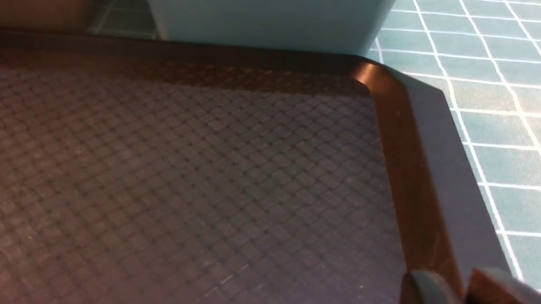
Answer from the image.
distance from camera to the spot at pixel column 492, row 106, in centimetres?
39.7 centimetres
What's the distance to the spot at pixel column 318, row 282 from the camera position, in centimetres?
26.2 centimetres
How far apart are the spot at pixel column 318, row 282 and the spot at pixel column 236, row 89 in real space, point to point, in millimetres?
182 millimetres
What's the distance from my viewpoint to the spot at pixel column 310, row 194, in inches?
12.2 inches
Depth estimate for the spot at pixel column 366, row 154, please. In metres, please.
0.342 metres
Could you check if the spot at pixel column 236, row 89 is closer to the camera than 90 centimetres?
yes
